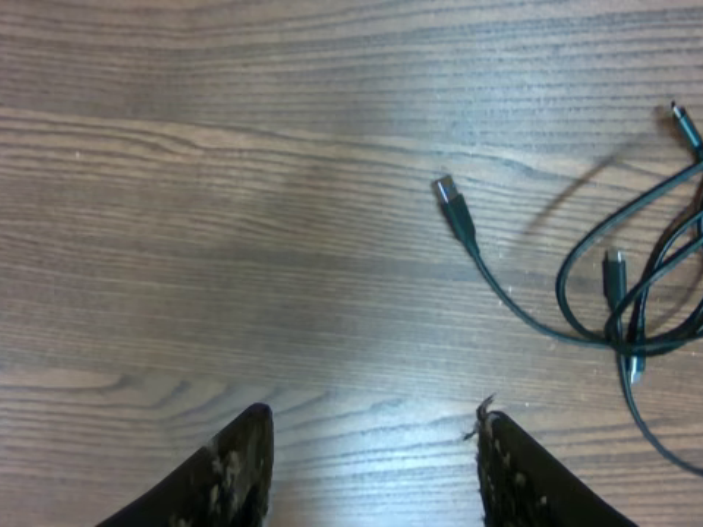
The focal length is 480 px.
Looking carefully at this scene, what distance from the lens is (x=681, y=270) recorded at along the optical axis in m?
0.28

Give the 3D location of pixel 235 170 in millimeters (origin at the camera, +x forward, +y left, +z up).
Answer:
(287, 68, 55)

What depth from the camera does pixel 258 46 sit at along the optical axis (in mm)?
272

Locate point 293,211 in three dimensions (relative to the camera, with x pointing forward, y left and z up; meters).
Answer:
(0.290, 0.034, 0.031)

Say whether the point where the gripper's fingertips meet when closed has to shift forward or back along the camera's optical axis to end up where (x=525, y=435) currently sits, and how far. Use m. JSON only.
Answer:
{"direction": "back", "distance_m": 0.018}

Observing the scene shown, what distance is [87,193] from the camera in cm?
29.6

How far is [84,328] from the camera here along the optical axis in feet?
1.03

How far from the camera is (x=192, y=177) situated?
0.951 ft

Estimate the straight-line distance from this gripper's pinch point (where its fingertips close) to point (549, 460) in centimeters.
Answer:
3.6

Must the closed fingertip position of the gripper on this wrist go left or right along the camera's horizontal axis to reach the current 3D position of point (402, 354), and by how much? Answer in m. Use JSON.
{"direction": "right", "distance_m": 0.027}

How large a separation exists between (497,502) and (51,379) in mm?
329

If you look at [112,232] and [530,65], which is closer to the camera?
[530,65]

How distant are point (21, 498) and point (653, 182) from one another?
0.47m

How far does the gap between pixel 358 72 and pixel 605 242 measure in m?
0.18

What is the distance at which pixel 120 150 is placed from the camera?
289 mm

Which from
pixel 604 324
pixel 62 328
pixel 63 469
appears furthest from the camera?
pixel 63 469

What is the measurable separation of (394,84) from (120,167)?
6.66 inches

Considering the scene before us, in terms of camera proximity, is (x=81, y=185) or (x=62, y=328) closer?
(x=81, y=185)

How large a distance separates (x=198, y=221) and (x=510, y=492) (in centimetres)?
25.8

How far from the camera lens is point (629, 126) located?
0.27 metres

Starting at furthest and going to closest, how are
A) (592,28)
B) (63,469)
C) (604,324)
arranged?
(63,469) → (604,324) → (592,28)

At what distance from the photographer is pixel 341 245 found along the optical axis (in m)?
0.29

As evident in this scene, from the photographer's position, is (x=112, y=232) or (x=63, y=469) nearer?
(x=112, y=232)

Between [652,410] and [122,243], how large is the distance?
358mm

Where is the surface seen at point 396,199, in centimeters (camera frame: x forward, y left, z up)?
(28.5, -2.7, 3.8)

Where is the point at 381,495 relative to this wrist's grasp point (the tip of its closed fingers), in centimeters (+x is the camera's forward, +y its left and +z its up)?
(23.2, -1.6, -12.7)

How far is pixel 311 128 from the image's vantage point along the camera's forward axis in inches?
11.00
